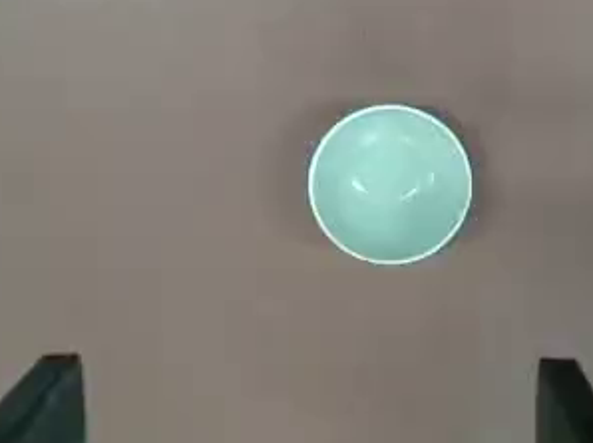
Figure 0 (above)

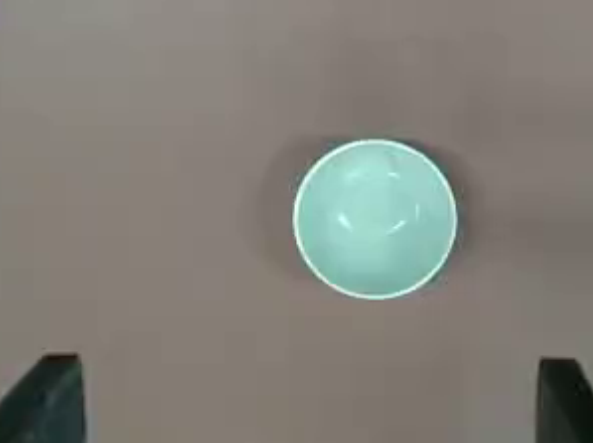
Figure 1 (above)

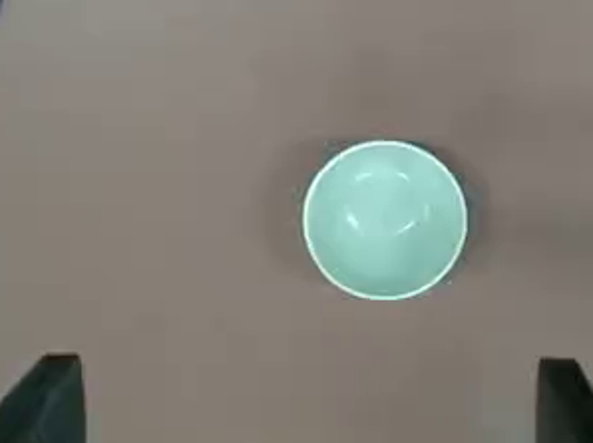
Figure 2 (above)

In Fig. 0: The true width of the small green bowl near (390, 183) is 0.128 m.
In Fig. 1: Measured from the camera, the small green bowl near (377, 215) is 0.617 m away.
